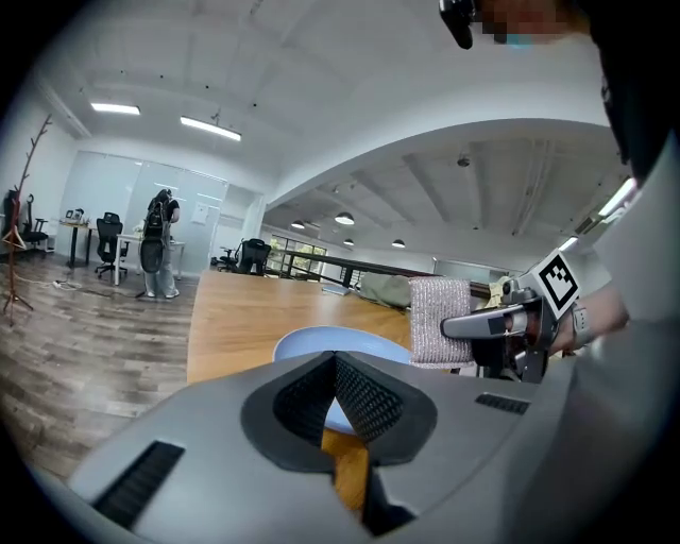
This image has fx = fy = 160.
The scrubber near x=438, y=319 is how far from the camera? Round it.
Roughly 19 cm
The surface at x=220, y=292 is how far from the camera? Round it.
Roughly 47 cm
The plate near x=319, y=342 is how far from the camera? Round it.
Roughly 31 cm
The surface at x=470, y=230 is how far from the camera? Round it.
Roughly 490 cm
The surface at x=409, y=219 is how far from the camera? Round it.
Roughly 611 cm
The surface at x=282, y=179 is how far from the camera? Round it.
Roughly 346 cm
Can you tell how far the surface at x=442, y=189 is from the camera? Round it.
Roughly 371 cm
